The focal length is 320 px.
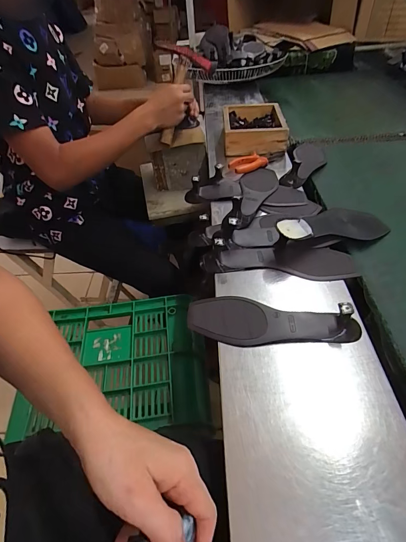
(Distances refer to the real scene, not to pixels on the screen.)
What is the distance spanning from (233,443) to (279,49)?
1.46 metres

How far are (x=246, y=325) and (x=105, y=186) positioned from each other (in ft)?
2.15

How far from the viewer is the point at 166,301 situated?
76.8 cm

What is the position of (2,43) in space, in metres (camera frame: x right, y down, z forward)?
(-0.394, -0.447, 0.628)

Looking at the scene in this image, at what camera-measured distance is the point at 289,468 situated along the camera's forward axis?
32.1 cm

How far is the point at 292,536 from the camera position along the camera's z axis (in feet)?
0.94

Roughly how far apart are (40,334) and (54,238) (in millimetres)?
645

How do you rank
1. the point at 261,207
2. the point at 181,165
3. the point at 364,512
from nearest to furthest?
1. the point at 364,512
2. the point at 261,207
3. the point at 181,165

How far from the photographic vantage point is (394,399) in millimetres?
367

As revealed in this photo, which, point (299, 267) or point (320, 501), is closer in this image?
point (320, 501)

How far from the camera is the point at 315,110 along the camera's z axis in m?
1.30

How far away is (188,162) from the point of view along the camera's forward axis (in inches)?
33.97

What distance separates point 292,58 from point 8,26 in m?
1.30

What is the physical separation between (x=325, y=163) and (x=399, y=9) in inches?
52.64

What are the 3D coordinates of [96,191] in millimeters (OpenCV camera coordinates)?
(-297, -222, 890)

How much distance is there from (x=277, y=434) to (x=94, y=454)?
200 millimetres

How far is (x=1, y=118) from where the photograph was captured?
0.63m

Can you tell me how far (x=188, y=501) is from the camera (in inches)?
9.19

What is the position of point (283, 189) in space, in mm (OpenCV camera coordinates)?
(168, -170, 672)

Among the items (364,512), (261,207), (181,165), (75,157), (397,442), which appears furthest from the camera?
(181,165)

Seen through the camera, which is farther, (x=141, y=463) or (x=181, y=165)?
(x=181, y=165)

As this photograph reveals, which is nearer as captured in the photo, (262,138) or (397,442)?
(397,442)

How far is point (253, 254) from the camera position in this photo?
0.54m
